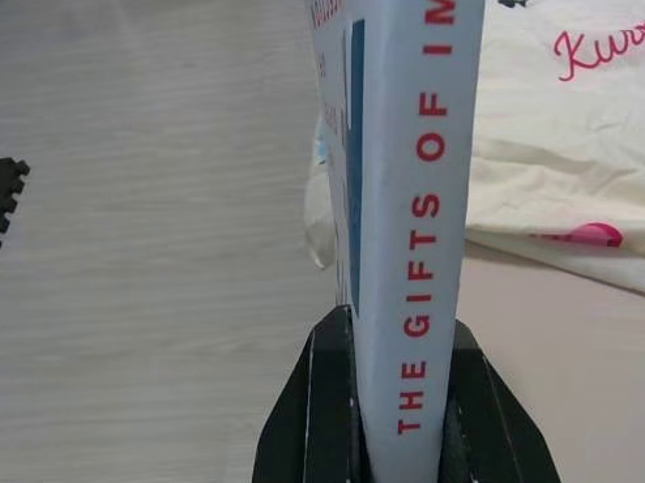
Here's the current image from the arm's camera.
From the viewpoint of this photo, pixel [622, 184] is 414 mm away.
The estimated distance from pixel [204, 255] to pixel [503, 97] is 630 mm.
In the comparison between pixel [581, 239] and pixel [204, 255], the closer to the camera is pixel [581, 239].
Relative to the camera, pixel [503, 97] sits at a depth of 471 mm.
The segment joining pixel [627, 307] and pixel [605, 129] has a length of 144 mm.
The estimated depth of pixel [627, 307] from the camera is 402 mm.
Pixel [543, 132] is at a depth of 443 mm.
Looking through the camera, pixel [605, 129] is about 435 mm away.
